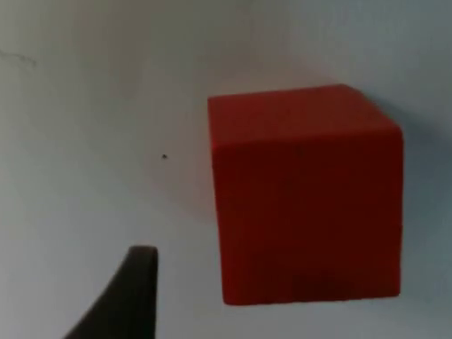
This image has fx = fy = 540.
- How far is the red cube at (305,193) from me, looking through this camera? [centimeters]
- Looks like 14.2 cm.
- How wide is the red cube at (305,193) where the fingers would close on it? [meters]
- 0.048 m
